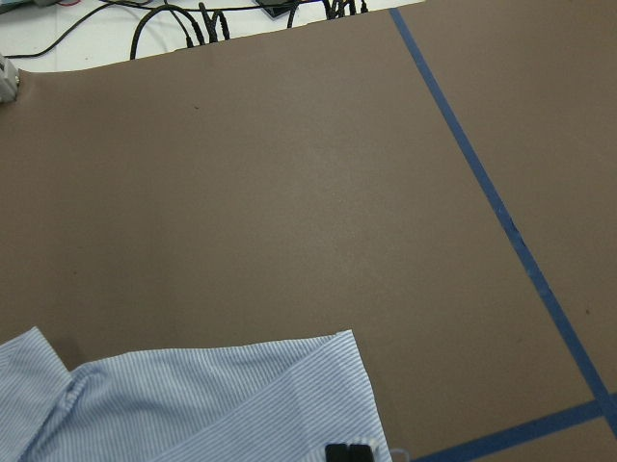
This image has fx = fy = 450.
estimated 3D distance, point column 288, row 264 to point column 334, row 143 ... 118 millimetres
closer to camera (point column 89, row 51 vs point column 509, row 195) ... point column 509, row 195
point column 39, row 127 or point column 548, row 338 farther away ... point column 39, row 127
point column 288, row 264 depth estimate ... 331 millimetres
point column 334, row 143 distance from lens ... 383 millimetres
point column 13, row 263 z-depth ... 334 millimetres
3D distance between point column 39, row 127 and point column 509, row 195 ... 408 millimetres
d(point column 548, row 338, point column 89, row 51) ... 617 millimetres
